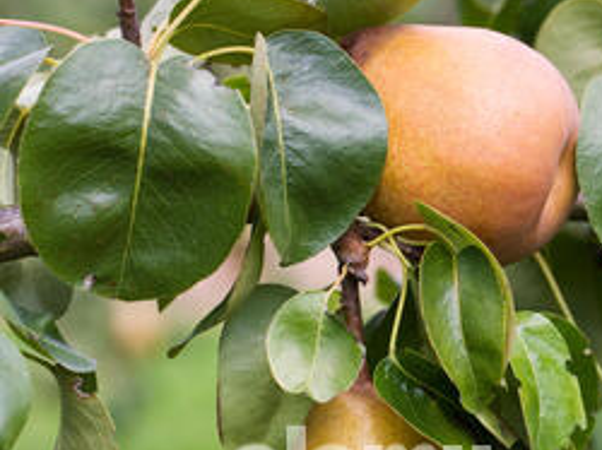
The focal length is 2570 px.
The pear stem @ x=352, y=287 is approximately 7 mm in width.
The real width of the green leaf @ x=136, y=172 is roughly 61 mm.
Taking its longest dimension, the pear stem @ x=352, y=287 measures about 45 mm.
